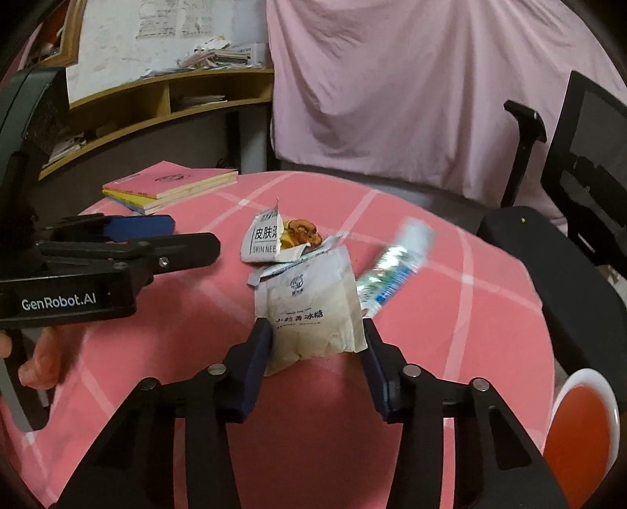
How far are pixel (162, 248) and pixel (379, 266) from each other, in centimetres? 11.9 cm
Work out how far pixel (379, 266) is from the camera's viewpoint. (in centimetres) 13.8 cm
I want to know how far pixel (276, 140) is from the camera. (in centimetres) 97.0 cm
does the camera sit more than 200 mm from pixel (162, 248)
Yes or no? no
